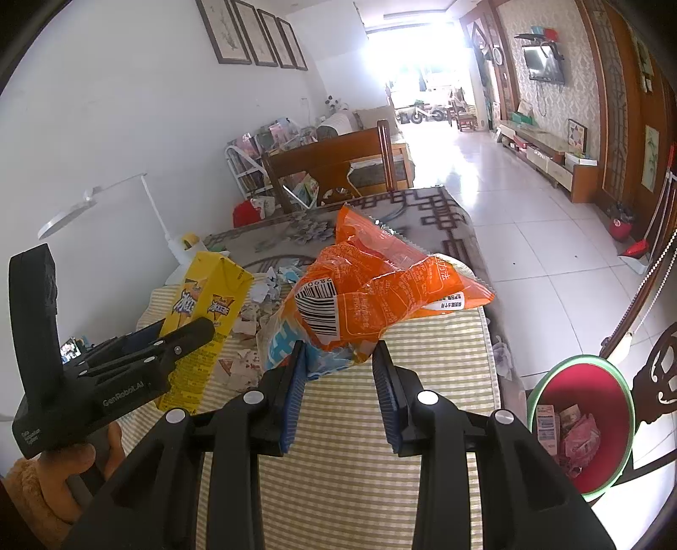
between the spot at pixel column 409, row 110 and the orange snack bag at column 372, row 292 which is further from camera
The spot at pixel column 409, row 110
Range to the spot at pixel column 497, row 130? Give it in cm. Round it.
301 cm
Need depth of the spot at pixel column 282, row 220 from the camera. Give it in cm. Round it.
80 cm
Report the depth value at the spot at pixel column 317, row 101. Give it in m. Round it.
2.62 m
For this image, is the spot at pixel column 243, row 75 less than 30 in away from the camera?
Nope
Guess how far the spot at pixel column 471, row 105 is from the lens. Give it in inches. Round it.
139 in
